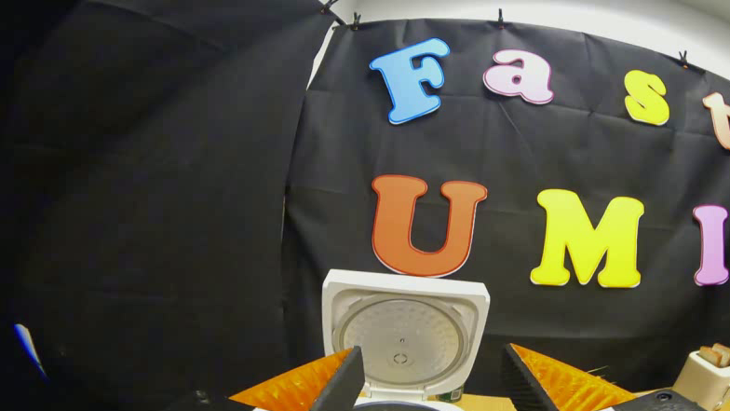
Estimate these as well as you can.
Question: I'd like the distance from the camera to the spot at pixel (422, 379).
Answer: Around 0.379 metres

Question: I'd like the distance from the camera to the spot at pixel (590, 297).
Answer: Around 0.571 metres

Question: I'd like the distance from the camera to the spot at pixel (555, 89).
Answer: Around 0.690 metres

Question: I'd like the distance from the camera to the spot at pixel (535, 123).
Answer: Around 0.703 metres

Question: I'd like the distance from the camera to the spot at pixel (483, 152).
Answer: Around 0.743 metres

